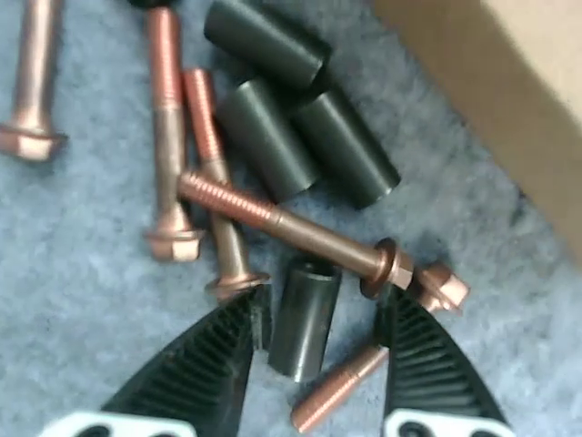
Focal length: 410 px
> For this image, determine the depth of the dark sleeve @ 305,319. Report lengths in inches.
Somewhere near 4.9 inches.
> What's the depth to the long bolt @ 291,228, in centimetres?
The camera is 12.1 centimetres from the long bolt @ 291,228.
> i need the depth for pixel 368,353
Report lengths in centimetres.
13.8 centimetres, roughly.
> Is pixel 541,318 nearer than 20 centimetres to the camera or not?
Yes
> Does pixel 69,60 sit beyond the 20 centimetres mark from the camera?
No
